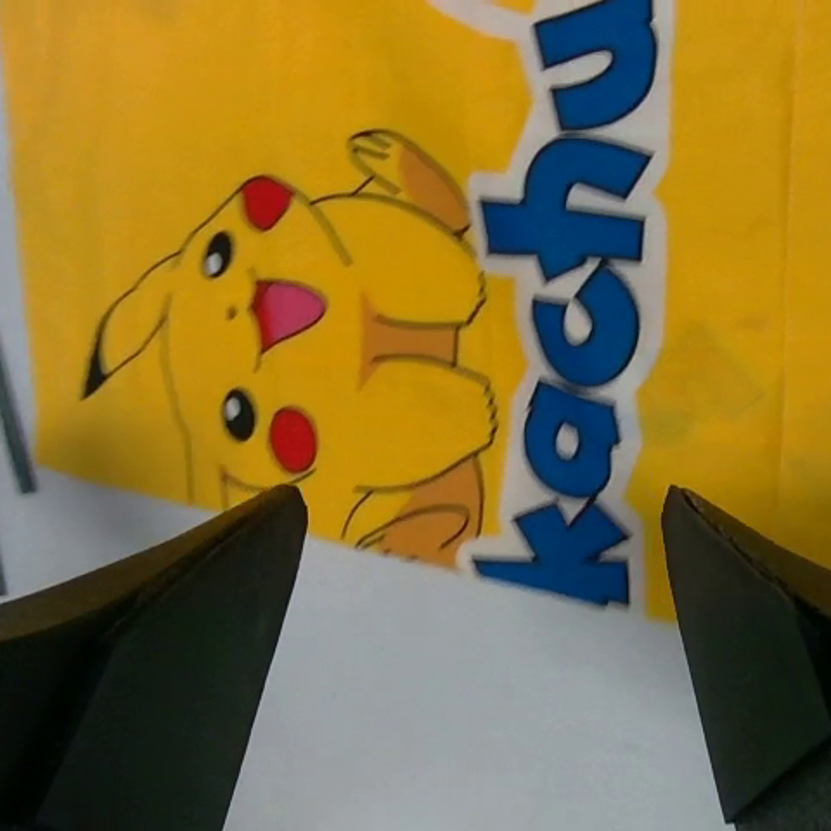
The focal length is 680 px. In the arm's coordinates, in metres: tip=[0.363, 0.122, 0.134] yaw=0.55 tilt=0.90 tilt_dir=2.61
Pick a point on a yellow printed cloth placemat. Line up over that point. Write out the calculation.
Yellow printed cloth placemat: pixel (485, 272)
Going straight down, the gripper lands at: (659, 438)
Gap right in the image ≈ -0.074 m
Gap up in the image ≈ 0.063 m
Image right, in the arm's axes = (cos(yaw), sin(yaw)) = (cos(0.55), sin(0.55)) = (0.853, 0.523)
Image up, in the arm's axes = (-sin(yaw), cos(yaw)) = (-0.523, 0.853)
Move = gap right × image right + gap up × image up = -0.074 × (0.853, 0.523) + 0.063 × (-0.523, 0.853) = (-0.096, 0.015) m
Goal = tip + move = (0.363, 0.122) + (-0.096, 0.015) = (0.267, 0.137) m
Length of the move = √((-0.096)² + 0.015²) = 0.097 m
Lined up before moving (within 0.02 m)? 0.097 ≥ 0.02, so no
